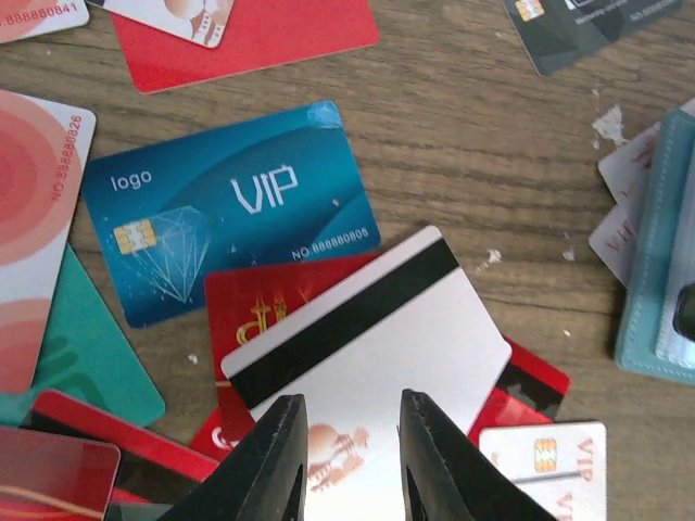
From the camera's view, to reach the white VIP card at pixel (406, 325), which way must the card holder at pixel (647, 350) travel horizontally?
left

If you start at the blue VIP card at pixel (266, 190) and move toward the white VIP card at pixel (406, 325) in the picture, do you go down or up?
down

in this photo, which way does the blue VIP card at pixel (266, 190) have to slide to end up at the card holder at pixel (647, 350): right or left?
right

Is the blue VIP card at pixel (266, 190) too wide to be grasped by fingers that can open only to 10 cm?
no

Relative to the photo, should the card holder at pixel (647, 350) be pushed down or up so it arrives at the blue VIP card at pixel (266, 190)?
up

